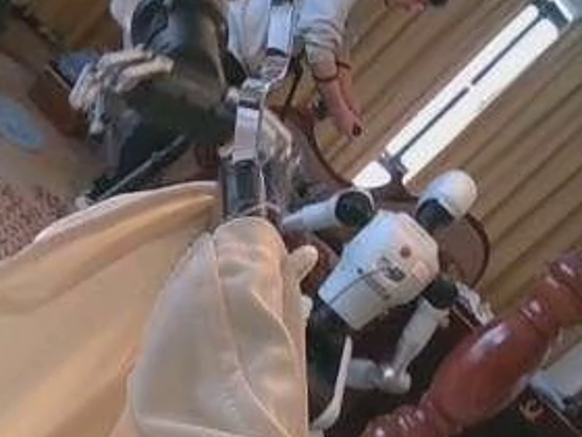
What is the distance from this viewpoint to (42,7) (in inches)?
193.05

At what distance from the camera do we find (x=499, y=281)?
5.312 metres

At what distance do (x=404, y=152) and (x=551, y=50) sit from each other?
1.028 metres

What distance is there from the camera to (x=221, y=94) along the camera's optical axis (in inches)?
20.31

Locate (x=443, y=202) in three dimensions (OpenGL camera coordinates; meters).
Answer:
(0.492, 0.044, -2.746)

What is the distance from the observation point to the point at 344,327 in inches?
108.07

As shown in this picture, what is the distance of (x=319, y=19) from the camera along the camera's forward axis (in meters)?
2.920

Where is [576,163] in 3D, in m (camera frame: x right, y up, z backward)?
(1.723, 0.319, -5.205)

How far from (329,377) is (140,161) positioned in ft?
4.014

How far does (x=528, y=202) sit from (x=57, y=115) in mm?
2942

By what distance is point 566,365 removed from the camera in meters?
4.938

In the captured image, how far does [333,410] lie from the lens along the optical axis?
94.27 inches

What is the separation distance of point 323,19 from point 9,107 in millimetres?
1527

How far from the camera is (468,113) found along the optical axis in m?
5.239

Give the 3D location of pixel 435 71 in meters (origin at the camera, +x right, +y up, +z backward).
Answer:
(0.863, 0.877, -5.199)

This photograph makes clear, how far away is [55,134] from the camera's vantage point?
12.485 ft

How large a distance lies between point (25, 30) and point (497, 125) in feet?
9.522
